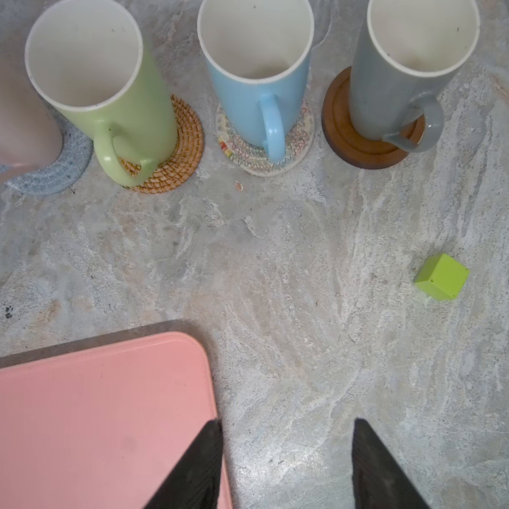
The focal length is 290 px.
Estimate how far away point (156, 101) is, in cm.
22.9
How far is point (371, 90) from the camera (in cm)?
23.1
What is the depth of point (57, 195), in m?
0.304
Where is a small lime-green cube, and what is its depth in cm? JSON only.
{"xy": [443, 274], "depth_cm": 26.6}
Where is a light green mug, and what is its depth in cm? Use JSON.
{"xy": [93, 71], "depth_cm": 23.7}
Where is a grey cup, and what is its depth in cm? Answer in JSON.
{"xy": [418, 39], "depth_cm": 24.5}
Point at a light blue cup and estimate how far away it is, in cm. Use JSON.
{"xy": [254, 34], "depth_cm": 23.8}
